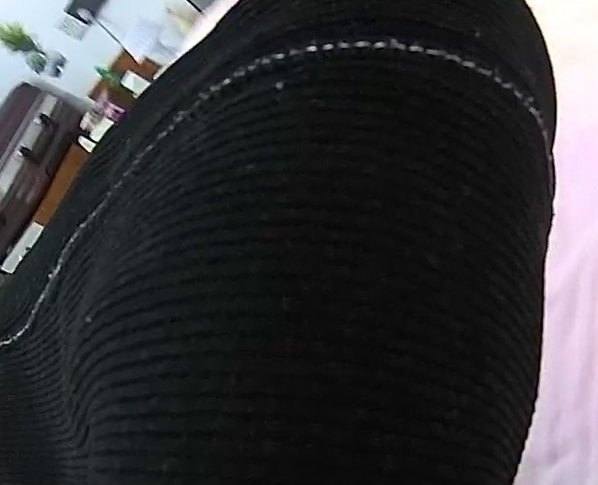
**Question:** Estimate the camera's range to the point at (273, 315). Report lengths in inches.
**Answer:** 3.0 inches from the camera.

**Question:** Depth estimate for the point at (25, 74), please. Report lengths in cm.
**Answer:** 205.2 centimetres.

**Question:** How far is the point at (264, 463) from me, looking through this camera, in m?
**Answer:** 0.071 metres or so.

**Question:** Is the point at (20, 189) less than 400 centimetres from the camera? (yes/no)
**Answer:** yes

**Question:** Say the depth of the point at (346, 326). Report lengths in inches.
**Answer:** Roughly 3.0 inches from the viewpoint.

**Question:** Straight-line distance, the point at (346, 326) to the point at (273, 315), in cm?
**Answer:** roughly 0.8 centimetres

